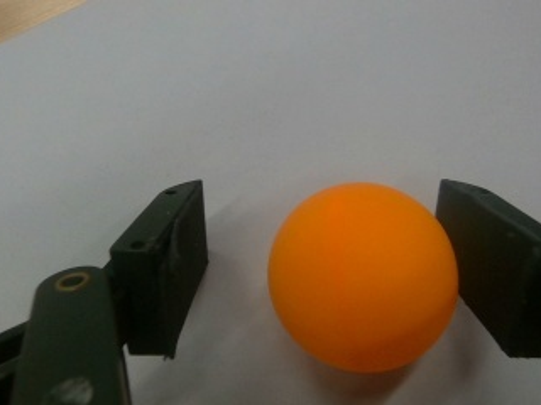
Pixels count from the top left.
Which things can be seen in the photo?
an orange ball, black gripper fingers, a pale surface
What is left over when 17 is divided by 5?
2
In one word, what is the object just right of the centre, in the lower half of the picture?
ball
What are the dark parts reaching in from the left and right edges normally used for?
gripping and picking things up
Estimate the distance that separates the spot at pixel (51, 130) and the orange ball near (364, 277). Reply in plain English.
The estimated distance from the orange ball near (364, 277) to the spot at pixel (51, 130) is 12 cm.
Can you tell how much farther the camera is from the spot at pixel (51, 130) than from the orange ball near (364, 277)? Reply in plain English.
Subtracting the depth of the orange ball near (364, 277) from that of the spot at pixel (51, 130) gives 7 cm.
